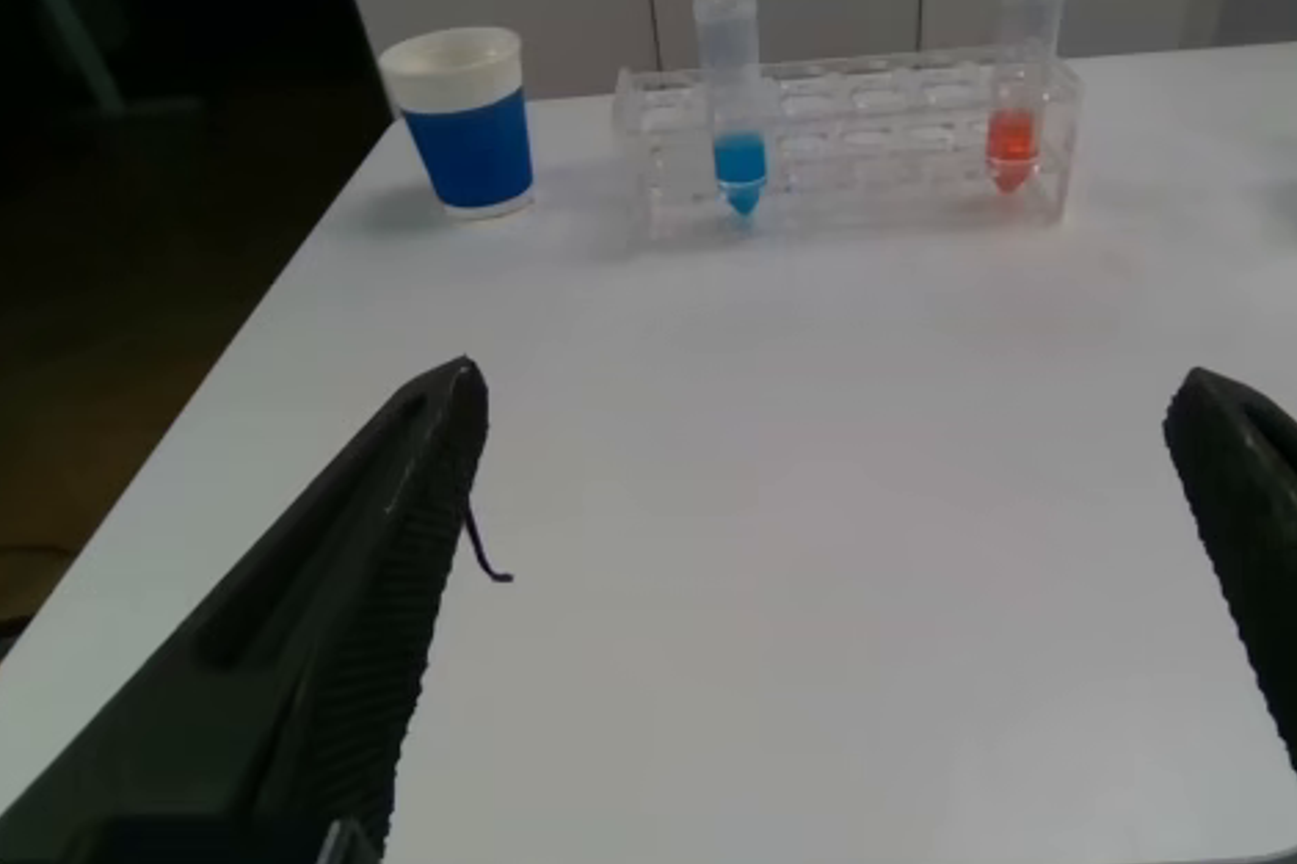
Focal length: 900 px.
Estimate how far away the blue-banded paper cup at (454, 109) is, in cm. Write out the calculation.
Actual size ~ 10.5 cm
Endpoints: (447, 32), (465, 216)
Size in pixels = sqrt((465 - 447)**2 + (216 - 32)**2) = 185 px
Distance from the camera = focal length * actual size / size in pixels = 900 * 10.5 / 185 = 51.1 cm
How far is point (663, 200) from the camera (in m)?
0.484
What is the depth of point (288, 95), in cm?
299.1
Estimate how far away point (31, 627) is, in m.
0.316
